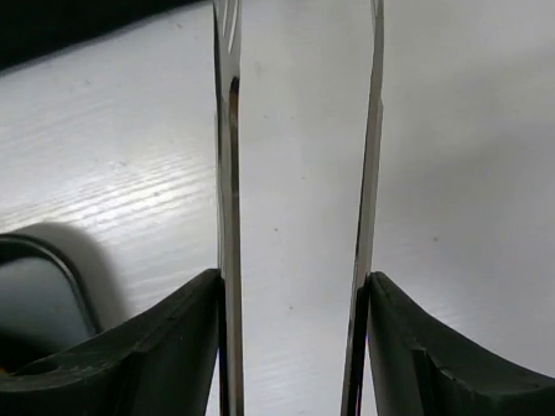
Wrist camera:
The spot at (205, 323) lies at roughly 5.0 inches from the camera.
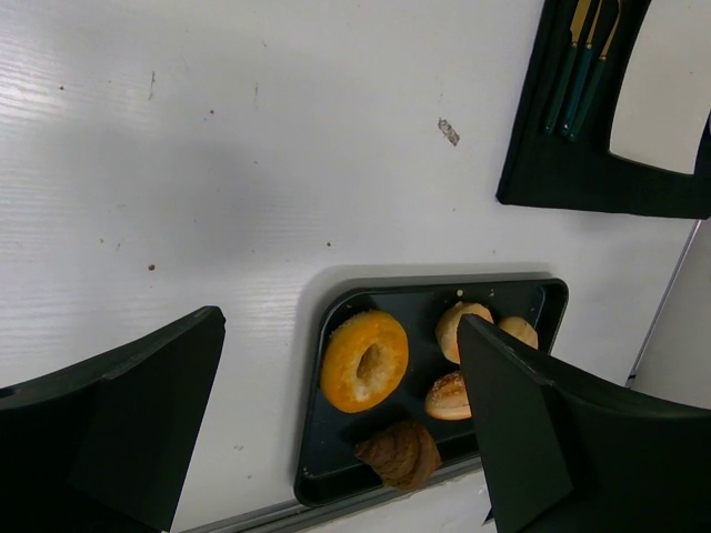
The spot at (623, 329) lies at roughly 27.4 inches from the camera.
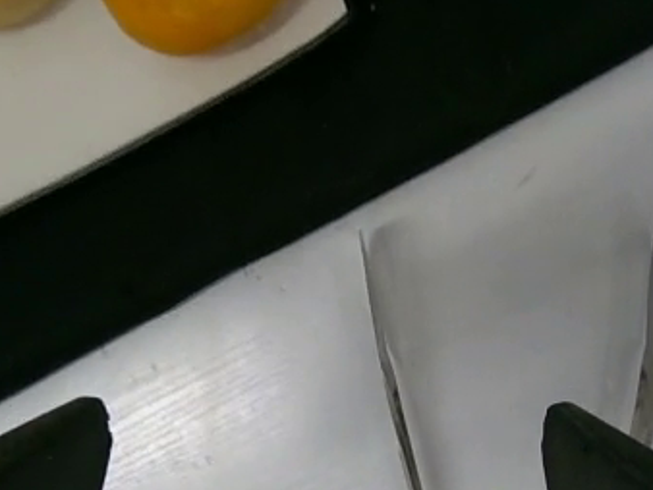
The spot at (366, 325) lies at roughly 12.3 inches from the camera.
